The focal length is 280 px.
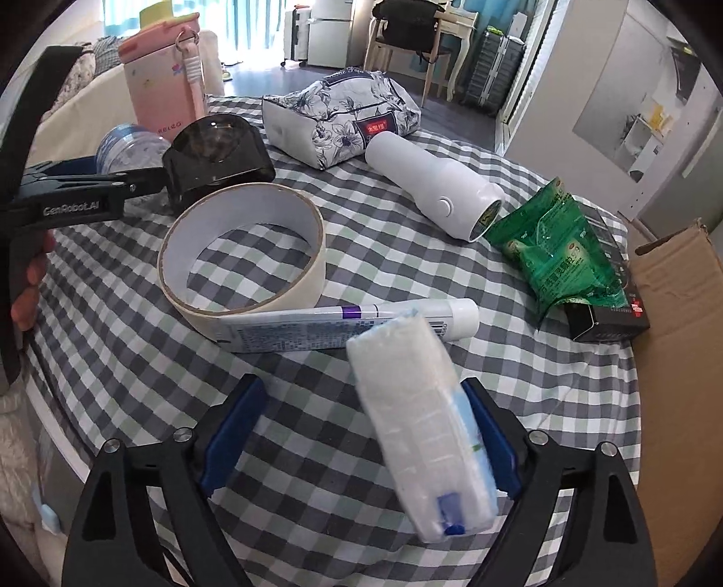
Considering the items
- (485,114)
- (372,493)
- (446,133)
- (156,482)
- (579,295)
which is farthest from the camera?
(485,114)

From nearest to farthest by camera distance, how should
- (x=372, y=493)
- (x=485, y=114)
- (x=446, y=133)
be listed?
1. (x=372, y=493)
2. (x=446, y=133)
3. (x=485, y=114)

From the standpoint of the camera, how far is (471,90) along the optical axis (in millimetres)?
1526

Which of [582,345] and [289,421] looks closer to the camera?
[289,421]

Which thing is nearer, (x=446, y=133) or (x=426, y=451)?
(x=426, y=451)

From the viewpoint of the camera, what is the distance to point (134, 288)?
0.123 meters

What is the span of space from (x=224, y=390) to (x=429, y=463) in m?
0.088

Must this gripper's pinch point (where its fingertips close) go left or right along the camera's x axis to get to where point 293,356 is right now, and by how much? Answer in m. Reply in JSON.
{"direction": "left", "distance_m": 0.031}

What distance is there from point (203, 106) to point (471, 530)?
1.140 feet

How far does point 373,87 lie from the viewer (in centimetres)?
17.1

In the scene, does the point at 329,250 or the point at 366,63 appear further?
the point at 366,63

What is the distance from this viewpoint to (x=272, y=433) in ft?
0.330

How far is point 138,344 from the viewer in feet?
0.357

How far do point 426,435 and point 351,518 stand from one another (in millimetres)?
53

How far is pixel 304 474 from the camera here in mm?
94

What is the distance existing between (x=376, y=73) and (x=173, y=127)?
0.197 meters

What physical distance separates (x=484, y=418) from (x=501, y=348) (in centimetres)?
6.0

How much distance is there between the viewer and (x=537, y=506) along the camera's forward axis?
4.3 cm

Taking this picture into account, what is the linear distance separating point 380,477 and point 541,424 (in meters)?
0.084

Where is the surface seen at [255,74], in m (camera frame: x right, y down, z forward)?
(-0.931, -2.018, 1.705)

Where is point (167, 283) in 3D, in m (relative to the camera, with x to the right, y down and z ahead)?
(-0.087, -0.009, 0.103)

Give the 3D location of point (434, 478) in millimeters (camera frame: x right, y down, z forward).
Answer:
(21, 50, 67)

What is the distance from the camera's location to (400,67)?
1804mm

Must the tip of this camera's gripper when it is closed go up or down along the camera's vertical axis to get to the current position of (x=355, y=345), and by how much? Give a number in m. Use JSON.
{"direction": "up", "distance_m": 0.023}

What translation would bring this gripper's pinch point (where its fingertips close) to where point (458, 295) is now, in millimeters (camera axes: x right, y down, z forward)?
(51, -41, 16)

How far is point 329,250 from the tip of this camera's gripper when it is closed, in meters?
0.072

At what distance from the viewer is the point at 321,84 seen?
0.499 feet
